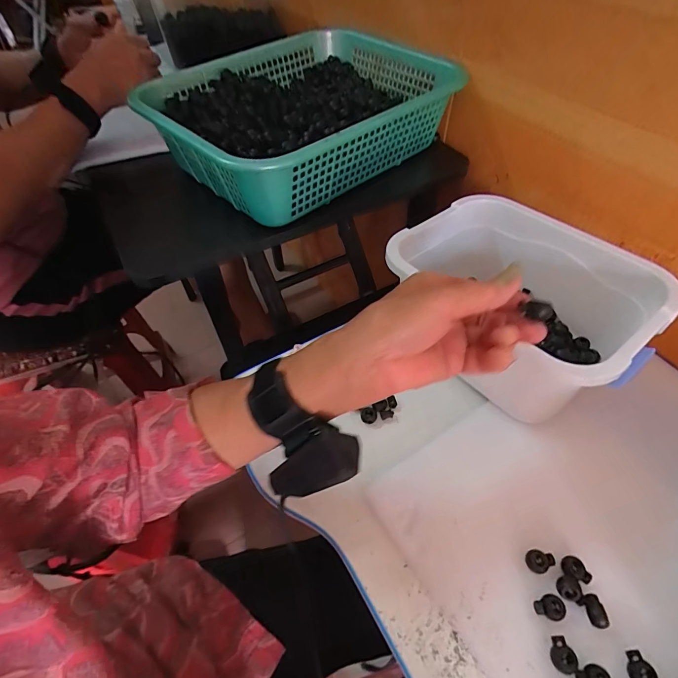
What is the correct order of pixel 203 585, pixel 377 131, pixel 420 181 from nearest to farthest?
pixel 203 585
pixel 377 131
pixel 420 181

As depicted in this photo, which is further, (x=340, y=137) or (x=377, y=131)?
(x=377, y=131)

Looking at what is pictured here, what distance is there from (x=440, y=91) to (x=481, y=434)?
0.43 meters

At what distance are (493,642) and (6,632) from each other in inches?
12.67

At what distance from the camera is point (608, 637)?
0.29 m

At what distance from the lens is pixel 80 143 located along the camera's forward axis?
56.2 centimetres

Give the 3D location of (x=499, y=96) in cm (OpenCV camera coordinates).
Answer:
(21.0, -31.8, 50.7)

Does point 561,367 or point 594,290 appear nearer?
point 561,367

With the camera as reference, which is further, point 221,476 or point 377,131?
point 377,131

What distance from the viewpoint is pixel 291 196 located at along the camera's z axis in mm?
442

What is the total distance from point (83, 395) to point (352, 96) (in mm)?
509

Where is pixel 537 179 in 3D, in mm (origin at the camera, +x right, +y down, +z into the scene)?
(265, -214, 519)

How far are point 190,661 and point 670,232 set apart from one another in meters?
0.64

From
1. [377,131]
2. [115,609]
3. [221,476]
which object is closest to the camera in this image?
[221,476]

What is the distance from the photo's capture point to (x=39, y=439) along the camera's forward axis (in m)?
0.24

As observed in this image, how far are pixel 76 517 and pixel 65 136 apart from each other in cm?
53.7

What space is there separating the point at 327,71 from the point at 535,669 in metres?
0.77

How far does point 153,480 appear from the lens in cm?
30.2

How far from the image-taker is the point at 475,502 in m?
0.36

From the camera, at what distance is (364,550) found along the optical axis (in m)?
0.35

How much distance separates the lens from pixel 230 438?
0.29 m

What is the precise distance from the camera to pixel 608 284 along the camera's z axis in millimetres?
421

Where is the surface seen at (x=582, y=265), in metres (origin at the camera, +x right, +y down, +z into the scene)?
(0.273, -0.082, 0.436)
